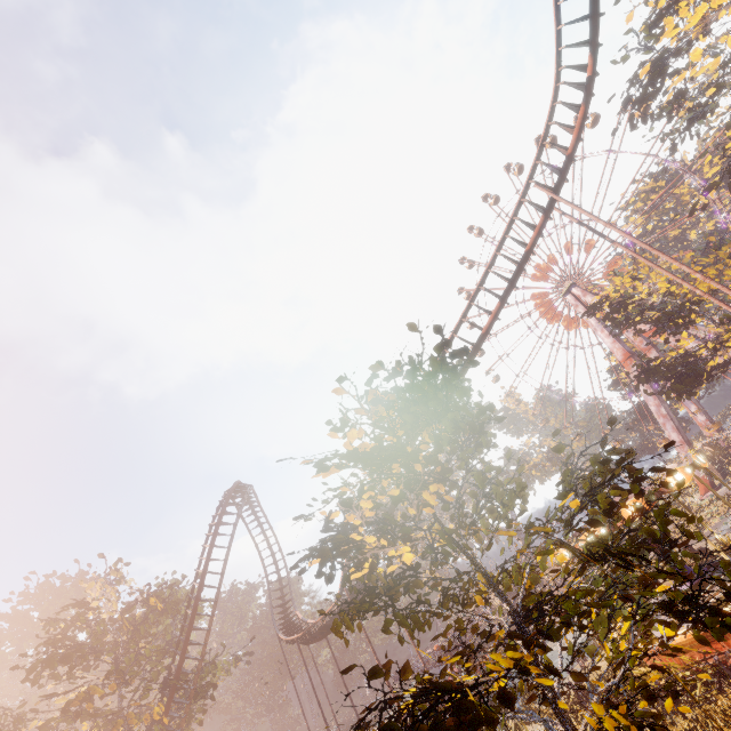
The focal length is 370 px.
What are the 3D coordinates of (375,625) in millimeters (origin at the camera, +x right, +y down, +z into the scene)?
(2083, 55764, 78438)

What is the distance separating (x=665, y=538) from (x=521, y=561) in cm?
6252

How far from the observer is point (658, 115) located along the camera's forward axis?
99.2 ft

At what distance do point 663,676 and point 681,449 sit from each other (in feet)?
124

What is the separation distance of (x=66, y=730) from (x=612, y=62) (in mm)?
61940

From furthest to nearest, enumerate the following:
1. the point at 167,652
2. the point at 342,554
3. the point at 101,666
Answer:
1. the point at 101,666
2. the point at 167,652
3. the point at 342,554

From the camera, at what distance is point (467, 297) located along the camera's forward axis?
68062 millimetres

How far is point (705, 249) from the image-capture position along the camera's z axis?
29.8 metres

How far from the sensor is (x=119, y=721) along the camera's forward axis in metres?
23.2

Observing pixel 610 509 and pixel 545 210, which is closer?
pixel 610 509

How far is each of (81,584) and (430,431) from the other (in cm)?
4012

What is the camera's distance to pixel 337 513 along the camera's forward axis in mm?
4801

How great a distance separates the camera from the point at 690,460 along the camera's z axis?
14422 mm

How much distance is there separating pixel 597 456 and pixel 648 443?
242ft

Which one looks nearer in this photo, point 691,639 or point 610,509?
point 610,509

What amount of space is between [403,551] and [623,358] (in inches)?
2003

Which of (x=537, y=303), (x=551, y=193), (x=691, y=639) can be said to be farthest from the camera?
(x=537, y=303)

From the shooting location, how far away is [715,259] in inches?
1118

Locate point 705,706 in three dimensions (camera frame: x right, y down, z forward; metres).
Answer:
(10.10, 10.13, 10.86)

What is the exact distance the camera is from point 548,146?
50312 millimetres

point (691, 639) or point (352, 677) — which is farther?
point (352, 677)

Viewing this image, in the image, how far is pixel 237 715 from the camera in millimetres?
79938

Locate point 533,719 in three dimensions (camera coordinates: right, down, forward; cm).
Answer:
(202, 423, 438)
